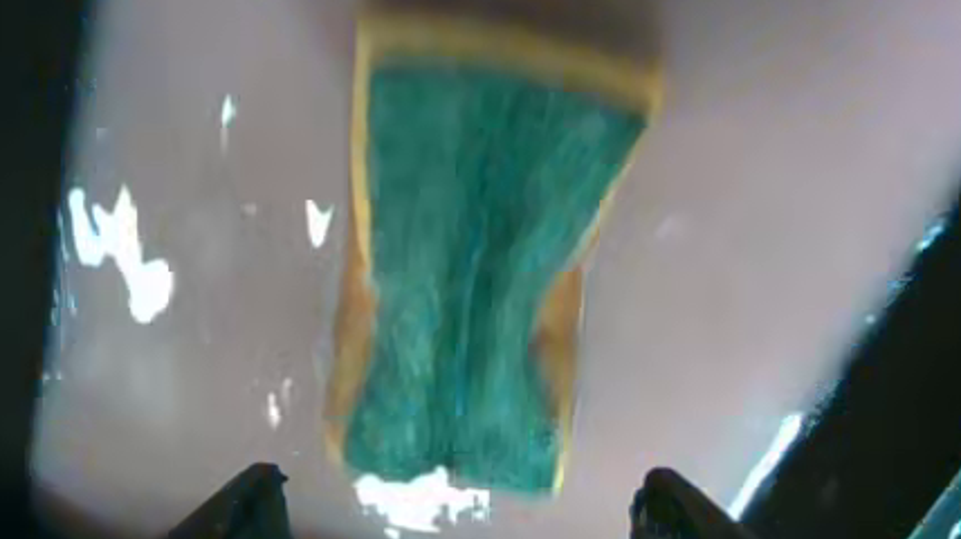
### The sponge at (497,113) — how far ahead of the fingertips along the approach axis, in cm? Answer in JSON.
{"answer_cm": 3.5}

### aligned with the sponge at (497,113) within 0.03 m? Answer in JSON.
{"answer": false}

